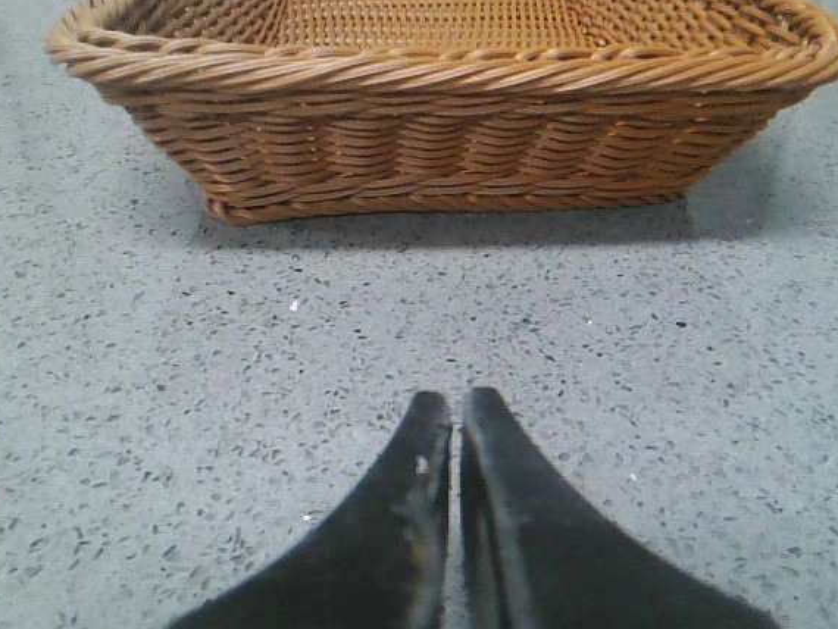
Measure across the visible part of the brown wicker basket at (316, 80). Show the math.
Actual size ≈ 20.1 cm
Edge pixels: (96, 85), (818, 85)
Apparent size = 818 - 96 = 722 px
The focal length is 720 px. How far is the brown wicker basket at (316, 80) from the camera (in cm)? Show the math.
Distance from the camera = focal length × actual size / apparent size = 720 × 20.1 / 722 = 20.0 cm
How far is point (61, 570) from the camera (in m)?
0.146
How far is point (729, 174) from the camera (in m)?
0.293
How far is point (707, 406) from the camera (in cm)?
18.7
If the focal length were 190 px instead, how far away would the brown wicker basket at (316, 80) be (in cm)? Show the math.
Distance from the camera = focal length × actual size / apparent size = 190 × 20.1 / 722 = 5.3 cm
